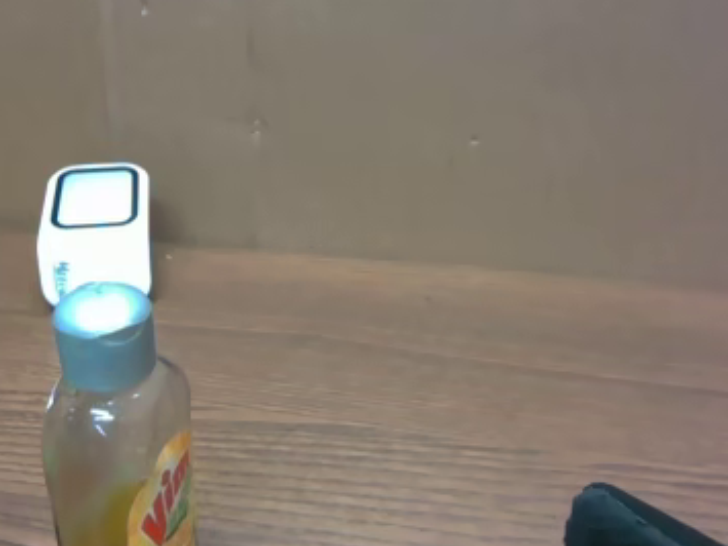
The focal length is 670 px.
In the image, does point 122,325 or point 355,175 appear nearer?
point 122,325

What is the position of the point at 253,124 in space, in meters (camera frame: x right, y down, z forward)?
(-0.102, -0.137, 0.603)

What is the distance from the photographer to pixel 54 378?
43.1 cm

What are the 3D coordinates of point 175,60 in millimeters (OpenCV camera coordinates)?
(-172, -194, 586)

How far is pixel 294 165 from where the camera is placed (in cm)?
61.6

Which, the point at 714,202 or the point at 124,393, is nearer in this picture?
the point at 124,393

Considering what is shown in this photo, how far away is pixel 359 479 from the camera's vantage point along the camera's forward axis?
0.372 m

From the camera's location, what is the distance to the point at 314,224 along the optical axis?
639 millimetres

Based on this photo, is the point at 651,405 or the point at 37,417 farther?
the point at 651,405

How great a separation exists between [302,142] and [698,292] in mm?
361

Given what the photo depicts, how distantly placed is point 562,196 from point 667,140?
0.087m

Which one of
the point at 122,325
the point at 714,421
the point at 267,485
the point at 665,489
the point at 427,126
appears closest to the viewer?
the point at 122,325

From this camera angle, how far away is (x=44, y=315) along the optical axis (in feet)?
1.672

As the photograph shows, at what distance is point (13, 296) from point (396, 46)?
1.275 ft

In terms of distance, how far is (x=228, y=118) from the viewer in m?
0.604

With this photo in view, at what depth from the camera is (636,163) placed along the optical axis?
0.584 meters

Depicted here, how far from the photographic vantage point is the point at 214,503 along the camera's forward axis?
1.126 feet

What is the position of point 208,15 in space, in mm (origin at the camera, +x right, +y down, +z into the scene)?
(-136, -226, 566)

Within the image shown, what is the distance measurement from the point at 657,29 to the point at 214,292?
40.0 centimetres

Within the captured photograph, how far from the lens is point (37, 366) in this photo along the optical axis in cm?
44.3

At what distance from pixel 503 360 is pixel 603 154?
206mm

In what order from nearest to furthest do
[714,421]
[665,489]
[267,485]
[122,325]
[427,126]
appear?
[122,325]
[267,485]
[665,489]
[714,421]
[427,126]

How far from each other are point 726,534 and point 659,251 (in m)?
0.303
